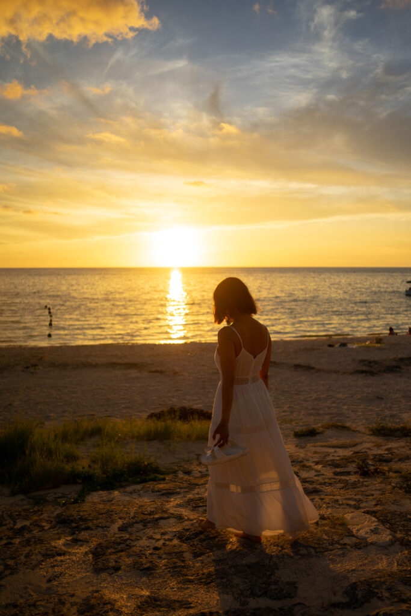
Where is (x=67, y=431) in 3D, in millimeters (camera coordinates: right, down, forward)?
(-2660, 2365, 8344)

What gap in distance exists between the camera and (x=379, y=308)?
192ft

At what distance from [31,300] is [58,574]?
6843 centimetres

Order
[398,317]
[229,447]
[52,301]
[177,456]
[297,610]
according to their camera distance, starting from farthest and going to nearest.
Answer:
1. [52,301]
2. [398,317]
3. [177,456]
4. [229,447]
5. [297,610]

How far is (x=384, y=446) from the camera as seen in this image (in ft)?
22.7

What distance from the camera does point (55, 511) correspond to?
479 centimetres

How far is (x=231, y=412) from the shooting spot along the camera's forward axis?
3832 mm

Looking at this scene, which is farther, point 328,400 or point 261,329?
point 328,400

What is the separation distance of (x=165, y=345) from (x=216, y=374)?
9458 mm

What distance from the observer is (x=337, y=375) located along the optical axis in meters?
16.4

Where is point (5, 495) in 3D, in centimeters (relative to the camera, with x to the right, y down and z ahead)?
(-247, 231, 536)

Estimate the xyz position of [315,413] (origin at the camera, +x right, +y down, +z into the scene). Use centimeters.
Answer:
(281, 271, 1113)

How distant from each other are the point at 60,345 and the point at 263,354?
87.6ft

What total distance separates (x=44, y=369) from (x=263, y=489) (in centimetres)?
1640

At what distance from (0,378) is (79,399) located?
525 cm

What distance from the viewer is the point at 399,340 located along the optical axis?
1046 inches

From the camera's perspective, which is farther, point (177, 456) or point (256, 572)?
point (177, 456)

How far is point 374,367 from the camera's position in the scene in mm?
17078

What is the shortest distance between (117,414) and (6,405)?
12.1ft

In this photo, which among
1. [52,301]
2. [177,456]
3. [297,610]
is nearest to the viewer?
[297,610]

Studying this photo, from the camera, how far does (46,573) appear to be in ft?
11.4

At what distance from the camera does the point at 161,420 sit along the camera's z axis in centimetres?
960

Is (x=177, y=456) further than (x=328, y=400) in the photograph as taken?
No
